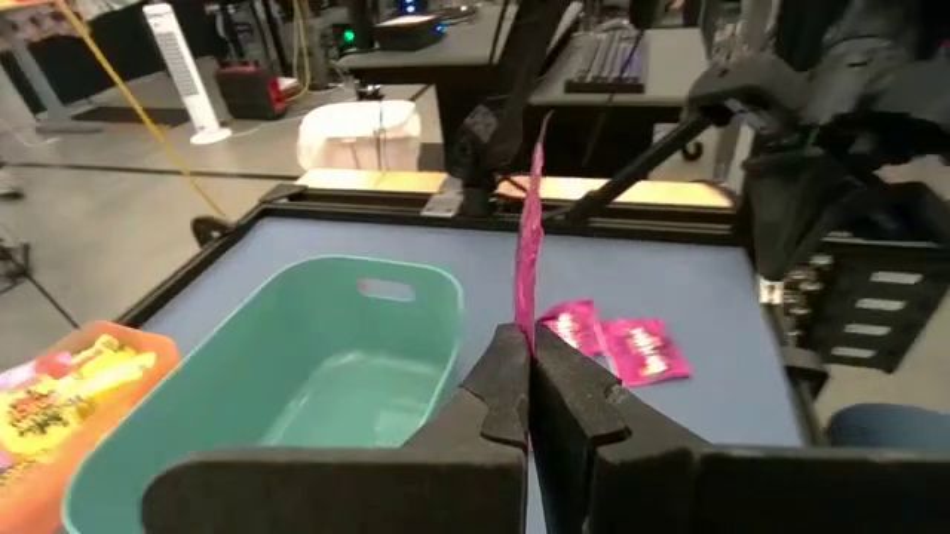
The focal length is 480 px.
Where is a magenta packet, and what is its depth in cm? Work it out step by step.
Pixel: (644, 355)
Endpoints: (609, 357), (674, 344)
Size in the image = sqrt((674 - 609)**2 + (357 - 344)**2) = 66 px
Actual size ~ 7.0 cm
Distance from the camera = focal length * actual size / size in the image = 480 * 7.0 / 66 = 50.9 cm
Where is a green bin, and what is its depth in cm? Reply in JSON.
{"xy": [318, 371], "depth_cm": 50.4}
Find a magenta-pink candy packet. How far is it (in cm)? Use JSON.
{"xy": [532, 232], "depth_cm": 12.0}
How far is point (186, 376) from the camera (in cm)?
37.1
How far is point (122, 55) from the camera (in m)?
4.370
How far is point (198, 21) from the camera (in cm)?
415.0
